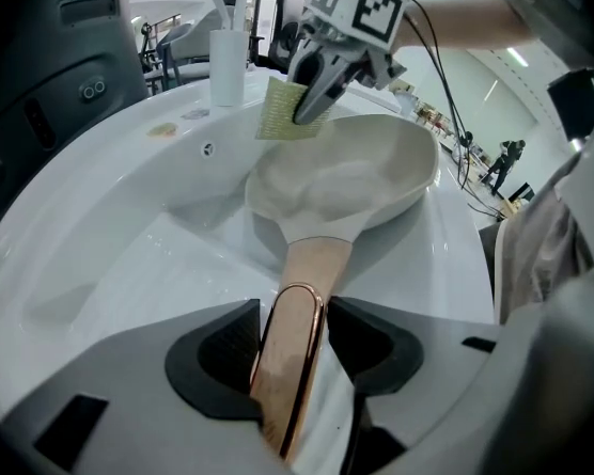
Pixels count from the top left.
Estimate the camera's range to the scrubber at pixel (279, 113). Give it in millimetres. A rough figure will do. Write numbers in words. one hundred seventy millimetres
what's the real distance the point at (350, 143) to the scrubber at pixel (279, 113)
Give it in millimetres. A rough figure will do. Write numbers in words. one hundred eighty-two millimetres
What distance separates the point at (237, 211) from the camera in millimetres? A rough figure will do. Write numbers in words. two hundred sixty-five millimetres
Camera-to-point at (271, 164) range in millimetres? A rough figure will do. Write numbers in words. three hundred thirteen millimetres
